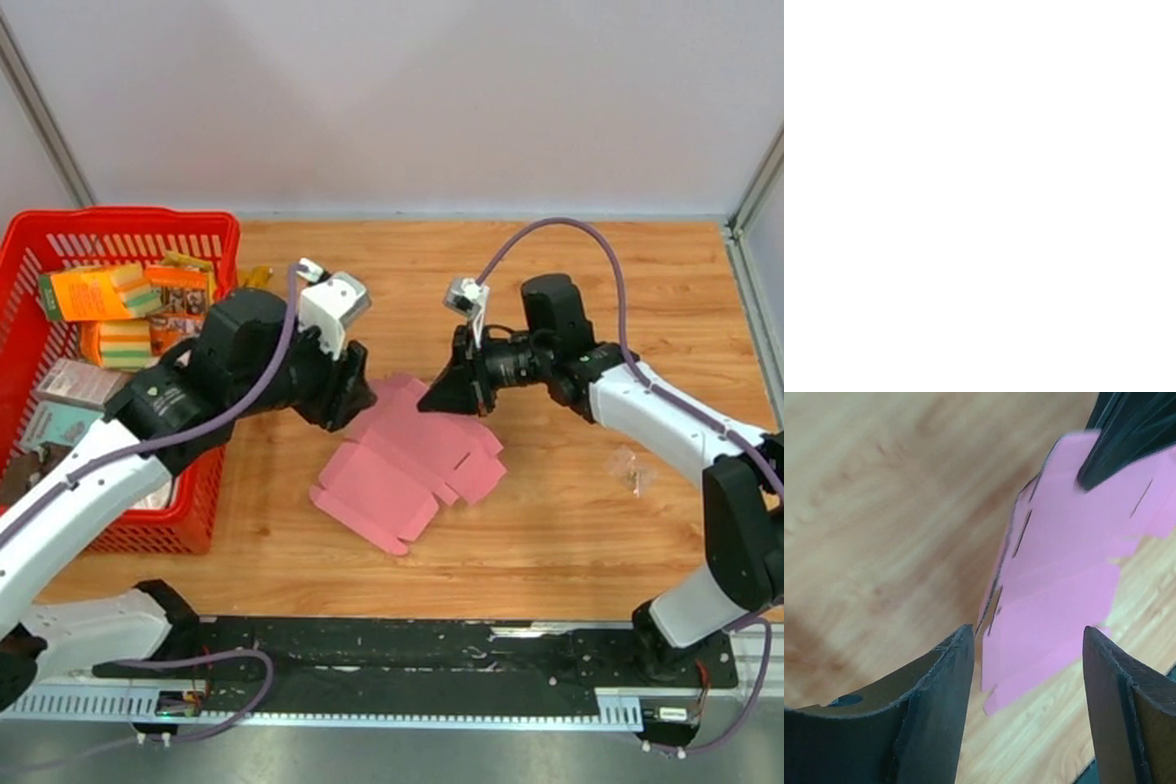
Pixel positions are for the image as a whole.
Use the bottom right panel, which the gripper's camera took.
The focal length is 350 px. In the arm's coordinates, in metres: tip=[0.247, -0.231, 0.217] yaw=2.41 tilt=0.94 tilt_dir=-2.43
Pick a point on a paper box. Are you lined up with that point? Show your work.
Paper box: at (1062, 580)
Going straight down, the gripper lands at: (1002, 620)
Error right in the picture ≈ 0.051 m
Error up in the picture ≈ 0.032 m
Picture right, in the arm's axes = (cos(yaw), sin(yaw)) = (cos(2.41), sin(2.41)) = (-0.744, 0.668)
Picture up, in the arm's axes = (-sin(yaw), cos(yaw)) = (-0.668, -0.744)
Move = error right * picture right + error up * picture up = 0.051 * (-0.744, 0.668) + 0.032 * (-0.668, -0.744) = (-0.059, 0.010) m
New position = tip + move = (0.247, -0.231) + (-0.059, 0.010) = (0.188, -0.221) m
Length of the move = sqrt((-0.059)^2 + 0.010^2) = 0.060 m
Lined up (within 0.02 m)? 0.060 >= 0.02, so no
